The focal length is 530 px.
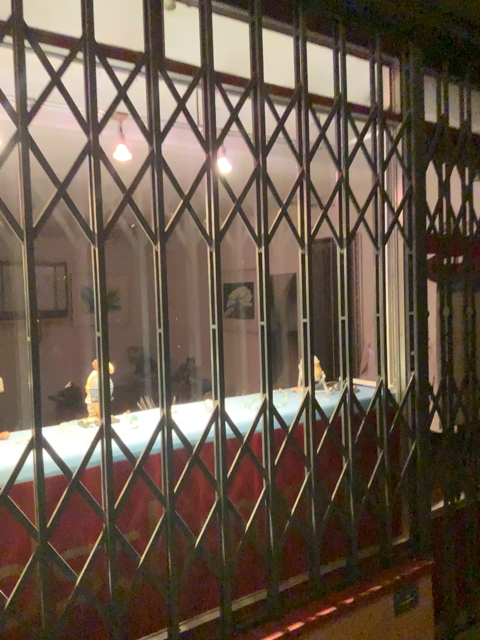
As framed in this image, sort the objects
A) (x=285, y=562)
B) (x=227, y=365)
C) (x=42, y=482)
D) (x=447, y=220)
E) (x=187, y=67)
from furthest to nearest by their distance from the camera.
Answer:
1. (x=227, y=365)
2. (x=447, y=220)
3. (x=285, y=562)
4. (x=187, y=67)
5. (x=42, y=482)

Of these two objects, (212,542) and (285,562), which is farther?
(285,562)

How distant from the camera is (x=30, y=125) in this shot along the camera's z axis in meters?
1.83

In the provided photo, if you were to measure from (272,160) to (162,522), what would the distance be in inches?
71.2

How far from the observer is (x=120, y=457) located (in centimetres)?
128

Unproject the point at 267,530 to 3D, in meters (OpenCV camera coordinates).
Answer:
(0.08, 0.62, 1.53)

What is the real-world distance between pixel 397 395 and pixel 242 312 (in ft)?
8.11

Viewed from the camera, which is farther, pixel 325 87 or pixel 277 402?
pixel 325 87

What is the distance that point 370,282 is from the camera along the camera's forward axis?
297cm

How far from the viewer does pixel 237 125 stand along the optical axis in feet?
4.87

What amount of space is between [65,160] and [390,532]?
5.70 ft

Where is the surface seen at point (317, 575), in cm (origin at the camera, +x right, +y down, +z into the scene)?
(24, 80, 163)

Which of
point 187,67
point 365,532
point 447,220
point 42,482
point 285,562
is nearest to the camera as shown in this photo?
point 42,482

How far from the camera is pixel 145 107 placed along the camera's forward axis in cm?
140

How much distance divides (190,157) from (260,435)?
135cm

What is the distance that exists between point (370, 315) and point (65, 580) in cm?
217

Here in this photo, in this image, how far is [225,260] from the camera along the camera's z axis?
4199 millimetres

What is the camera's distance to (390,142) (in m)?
1.80

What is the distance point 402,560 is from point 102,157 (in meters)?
1.55

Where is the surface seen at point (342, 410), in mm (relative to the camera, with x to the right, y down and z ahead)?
(332, 311, 1710)

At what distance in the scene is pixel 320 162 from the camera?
256 centimetres

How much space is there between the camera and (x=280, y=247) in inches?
149

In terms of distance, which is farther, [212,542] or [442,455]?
[442,455]
